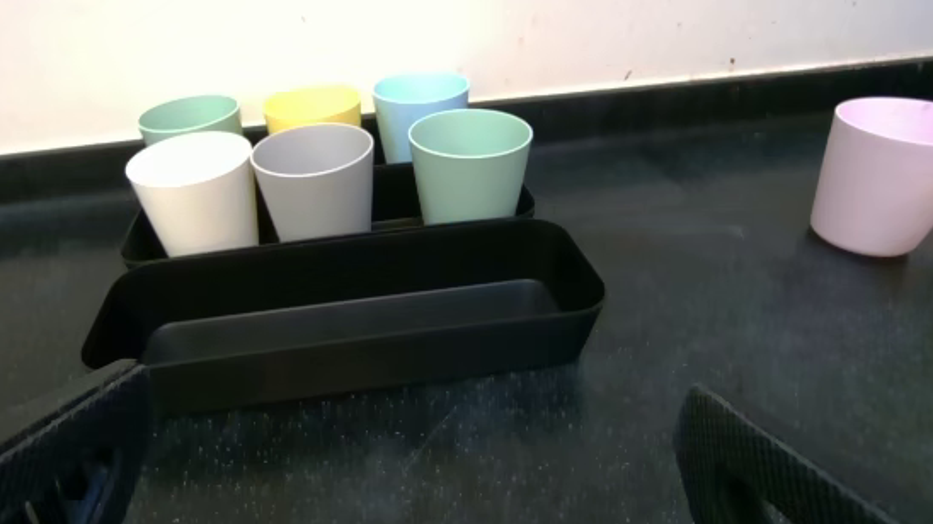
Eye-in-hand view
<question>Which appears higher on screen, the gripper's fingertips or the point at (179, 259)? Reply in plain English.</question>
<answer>The point at (179, 259) is higher in the shot.</answer>
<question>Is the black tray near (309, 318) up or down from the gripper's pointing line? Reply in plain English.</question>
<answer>For pointing at the black tray near (309, 318), the required vertical shift in the tool frame is down.</answer>
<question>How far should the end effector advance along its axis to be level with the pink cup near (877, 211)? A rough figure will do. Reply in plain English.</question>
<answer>To be level with the pink cup near (877, 211), the gripper must still advance 0.25m.</answer>
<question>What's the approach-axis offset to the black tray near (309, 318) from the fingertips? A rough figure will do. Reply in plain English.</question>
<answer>The black tray near (309, 318) lies ahead of the gripper tips, along the gripper axis, by 0.20m.</answer>
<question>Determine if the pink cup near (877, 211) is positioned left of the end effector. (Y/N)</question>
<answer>N</answer>
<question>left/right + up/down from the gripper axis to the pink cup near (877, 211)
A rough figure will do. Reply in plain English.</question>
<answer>The in-plane displacement from the gripper axis to the pink cup near (877, 211) amounts to 0.28m right and 0.06m down.</answer>
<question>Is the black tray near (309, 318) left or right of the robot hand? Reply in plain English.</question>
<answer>To line up with the black tray near (309, 318), the gripper must shift left.</answer>
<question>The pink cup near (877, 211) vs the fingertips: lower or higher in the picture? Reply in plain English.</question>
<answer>The pink cup near (877, 211) is higher in the picture.</answer>
